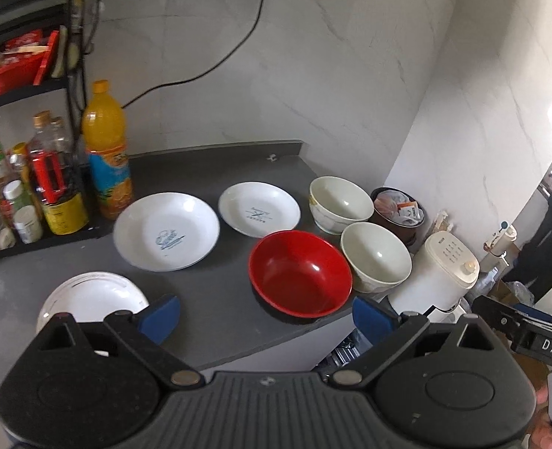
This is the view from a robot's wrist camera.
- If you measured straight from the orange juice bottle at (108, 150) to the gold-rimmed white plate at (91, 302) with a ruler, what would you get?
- 0.27 m
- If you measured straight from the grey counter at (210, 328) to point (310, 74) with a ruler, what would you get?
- 0.68 m
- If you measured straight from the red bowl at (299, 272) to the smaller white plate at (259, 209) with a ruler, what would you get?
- 0.20 m
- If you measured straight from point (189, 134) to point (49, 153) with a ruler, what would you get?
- 0.38 m
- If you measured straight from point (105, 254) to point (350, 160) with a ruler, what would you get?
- 0.90 m
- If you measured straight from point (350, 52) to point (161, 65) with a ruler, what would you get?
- 0.54 m
